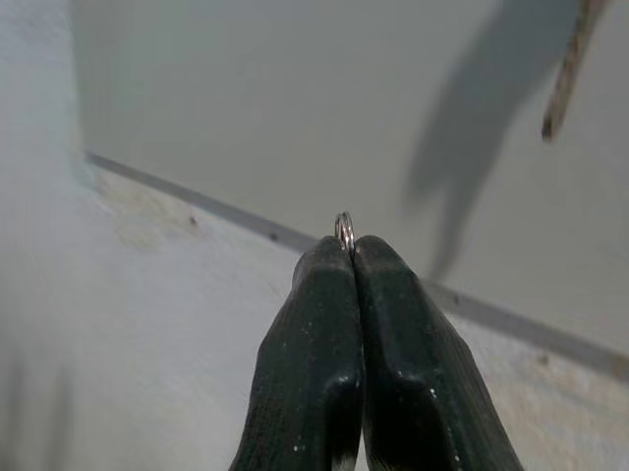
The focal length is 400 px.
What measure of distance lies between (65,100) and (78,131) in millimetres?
17

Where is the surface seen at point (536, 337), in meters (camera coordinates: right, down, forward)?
(0.069, 0.033, 0.124)

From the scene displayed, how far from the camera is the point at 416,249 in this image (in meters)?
0.134

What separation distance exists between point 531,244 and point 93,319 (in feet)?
0.935

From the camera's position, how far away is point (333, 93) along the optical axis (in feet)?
0.436

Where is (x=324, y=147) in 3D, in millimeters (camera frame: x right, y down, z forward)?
(3, -29, 141)

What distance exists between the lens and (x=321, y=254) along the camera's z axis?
0.087 m

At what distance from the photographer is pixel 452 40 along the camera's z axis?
0.359 feet

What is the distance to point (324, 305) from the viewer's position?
67 millimetres

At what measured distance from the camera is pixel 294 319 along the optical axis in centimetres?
6.5

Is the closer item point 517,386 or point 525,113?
point 525,113

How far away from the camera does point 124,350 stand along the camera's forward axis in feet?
0.894

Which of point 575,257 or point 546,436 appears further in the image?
point 546,436

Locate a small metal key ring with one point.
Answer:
(344, 229)

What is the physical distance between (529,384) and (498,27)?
11.0cm

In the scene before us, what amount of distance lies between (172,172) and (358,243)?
0.122m

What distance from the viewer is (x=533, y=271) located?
0.117m

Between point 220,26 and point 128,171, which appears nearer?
point 220,26
